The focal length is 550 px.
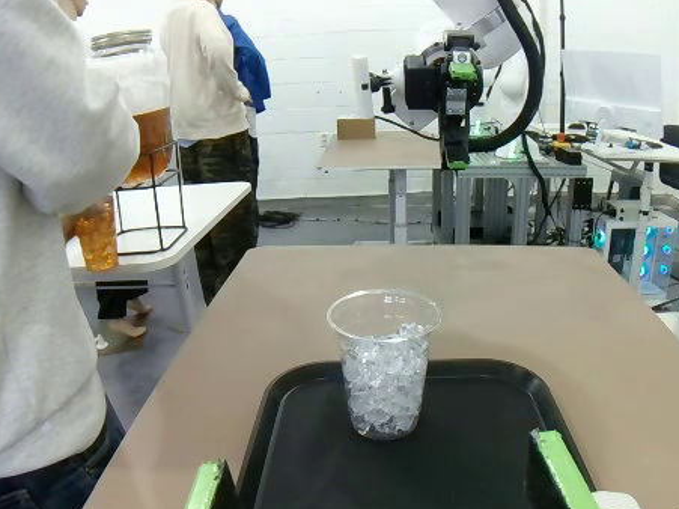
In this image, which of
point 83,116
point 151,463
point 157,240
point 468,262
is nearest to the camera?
point 83,116

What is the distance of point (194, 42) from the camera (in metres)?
2.070

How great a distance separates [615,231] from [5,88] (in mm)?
2522

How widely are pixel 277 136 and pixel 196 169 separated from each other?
1.921 m

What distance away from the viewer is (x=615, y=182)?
2.777m

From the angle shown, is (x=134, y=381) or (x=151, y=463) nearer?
(x=151, y=463)

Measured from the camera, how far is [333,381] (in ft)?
1.738

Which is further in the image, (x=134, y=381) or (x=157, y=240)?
(x=134, y=381)

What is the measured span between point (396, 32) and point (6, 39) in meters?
3.733

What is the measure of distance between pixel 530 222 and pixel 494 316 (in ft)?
6.305

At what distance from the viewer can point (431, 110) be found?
1.998 feet

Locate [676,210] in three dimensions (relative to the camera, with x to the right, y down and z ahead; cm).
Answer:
(206.5, -29.9, 290.0)

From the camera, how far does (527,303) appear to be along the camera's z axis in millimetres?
678

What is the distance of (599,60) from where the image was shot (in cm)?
212.5

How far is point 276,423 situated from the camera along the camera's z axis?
0.470m

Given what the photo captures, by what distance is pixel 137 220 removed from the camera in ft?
3.580

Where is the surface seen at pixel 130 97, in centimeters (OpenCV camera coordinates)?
(-34.5, -26.0, 82.9)

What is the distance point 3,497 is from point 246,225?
6.758 ft

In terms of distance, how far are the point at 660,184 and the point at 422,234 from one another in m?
1.548

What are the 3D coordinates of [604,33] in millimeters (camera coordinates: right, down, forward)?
(1975, -1704, 3560)

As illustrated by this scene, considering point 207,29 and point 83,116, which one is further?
point 207,29

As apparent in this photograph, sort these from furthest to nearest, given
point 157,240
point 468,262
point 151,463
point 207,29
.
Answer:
point 207,29
point 157,240
point 468,262
point 151,463

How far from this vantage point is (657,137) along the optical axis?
196.6 cm
